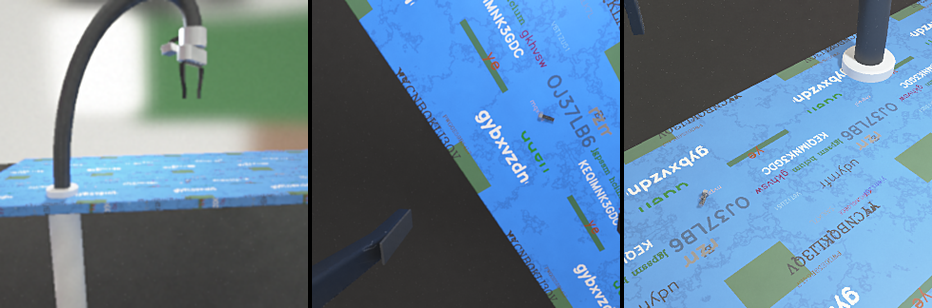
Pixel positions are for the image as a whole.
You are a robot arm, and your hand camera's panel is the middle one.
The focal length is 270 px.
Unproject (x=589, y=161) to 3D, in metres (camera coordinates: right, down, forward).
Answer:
(0.184, 0.011, 0.380)

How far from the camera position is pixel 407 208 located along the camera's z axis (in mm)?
1464

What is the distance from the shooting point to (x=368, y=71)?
52.40 inches

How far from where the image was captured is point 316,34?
1339 millimetres

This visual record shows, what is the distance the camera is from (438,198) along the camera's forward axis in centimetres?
141.7

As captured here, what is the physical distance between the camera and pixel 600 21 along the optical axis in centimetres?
33.5

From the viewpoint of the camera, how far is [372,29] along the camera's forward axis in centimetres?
40.0

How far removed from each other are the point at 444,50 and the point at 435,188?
107.4cm

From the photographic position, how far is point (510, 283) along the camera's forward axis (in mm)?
1456

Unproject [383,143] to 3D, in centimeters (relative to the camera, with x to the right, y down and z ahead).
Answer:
(-39.0, -5.2, 140.2)

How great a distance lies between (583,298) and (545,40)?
42.1 cm

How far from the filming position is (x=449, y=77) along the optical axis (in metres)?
0.39

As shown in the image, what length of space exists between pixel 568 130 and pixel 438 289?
144.4cm

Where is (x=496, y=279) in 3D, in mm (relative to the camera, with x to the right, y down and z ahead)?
(167, 688, 1469)

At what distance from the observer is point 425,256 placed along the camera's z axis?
4.971 ft
